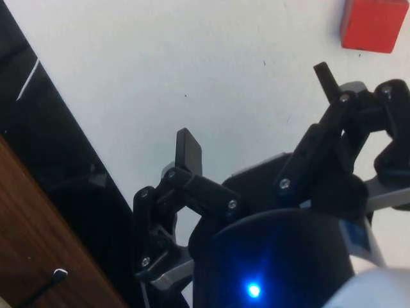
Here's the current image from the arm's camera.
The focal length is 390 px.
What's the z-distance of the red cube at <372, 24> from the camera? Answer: Approximately 36.5 cm.
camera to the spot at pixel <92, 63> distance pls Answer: Approximately 51.3 cm.
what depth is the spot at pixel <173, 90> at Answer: Approximately 51.3 cm.
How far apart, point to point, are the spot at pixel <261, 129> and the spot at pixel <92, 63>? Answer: Approximately 23.9 cm.
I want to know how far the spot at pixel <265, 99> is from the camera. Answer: Approximately 49.5 cm.
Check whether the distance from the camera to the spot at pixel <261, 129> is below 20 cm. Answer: No.
